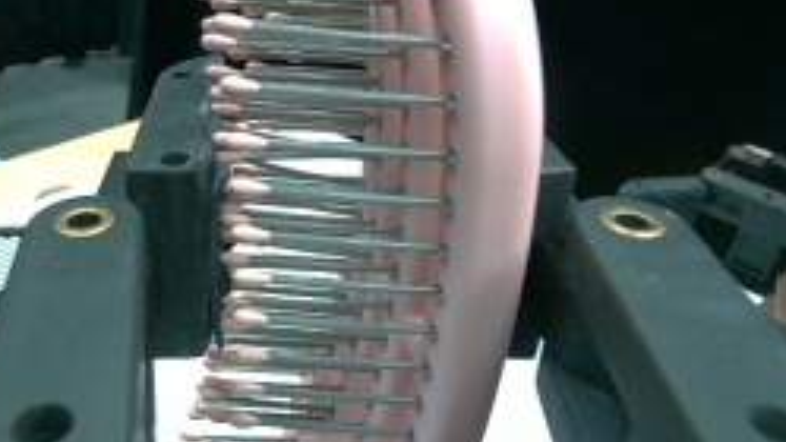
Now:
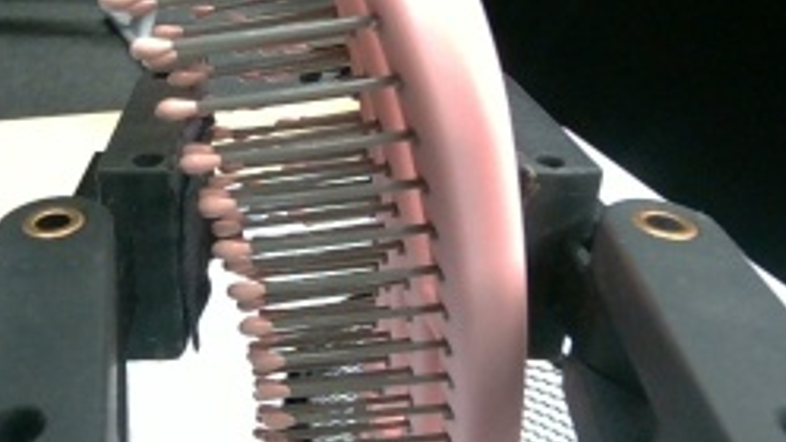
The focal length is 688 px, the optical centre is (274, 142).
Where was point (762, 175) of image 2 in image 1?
hidden
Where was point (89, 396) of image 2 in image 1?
on the gripper
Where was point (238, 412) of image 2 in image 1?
out of view
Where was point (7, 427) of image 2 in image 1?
on the gripper
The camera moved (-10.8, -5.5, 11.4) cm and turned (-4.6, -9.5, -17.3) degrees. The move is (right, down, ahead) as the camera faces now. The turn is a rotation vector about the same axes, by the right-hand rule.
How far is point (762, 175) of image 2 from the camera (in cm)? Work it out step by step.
Match in image 1: hidden, so can't triangulate
Estimated depth ≈ 100.2 cm
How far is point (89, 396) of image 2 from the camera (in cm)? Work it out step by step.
Match in image 1: it moves with the camera, so can't triangulate
Estimated depth ≈ 5.4 cm
